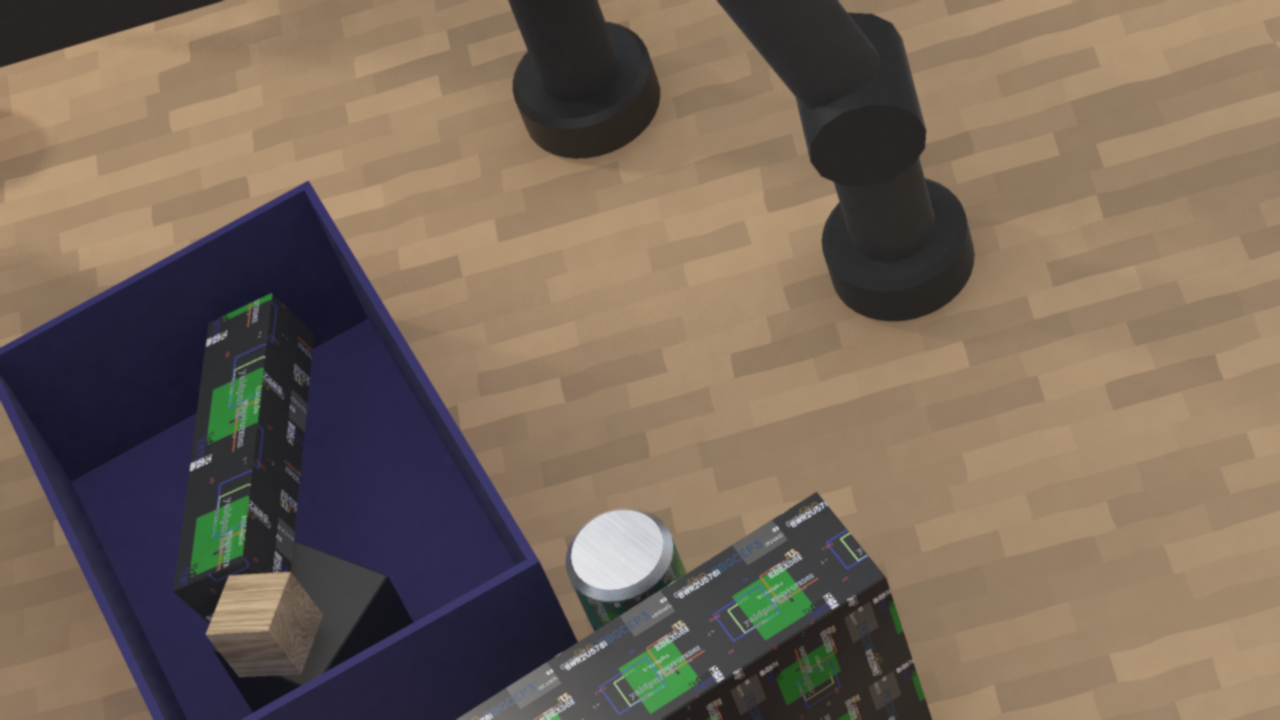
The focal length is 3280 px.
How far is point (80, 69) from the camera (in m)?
2.045
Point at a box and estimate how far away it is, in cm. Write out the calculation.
Position in the image: (245, 452)
Edges: (192, 452), (300, 466)
Span in the image = √((300 - 192)² + (466 - 452)²) = 109 px
Physical span ≈ 5.7 cm
Distance from the camera = focal length × physical span / span in the image = 3280 × 5.7 / 109 = 171.5 cm
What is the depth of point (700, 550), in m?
1.719
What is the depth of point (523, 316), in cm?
184.2
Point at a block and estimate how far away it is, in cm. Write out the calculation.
Position in the image: (264, 624)
Edges: (245, 676), (284, 572)
Span in the image = √((284 - 245)² + (676 - 572)²) = 111 px
Physical span ≈ 5.8 cm
Distance from the camera = focal length × physical span / span in the image = 3280 × 5.8 / 111 = 171.4 cm
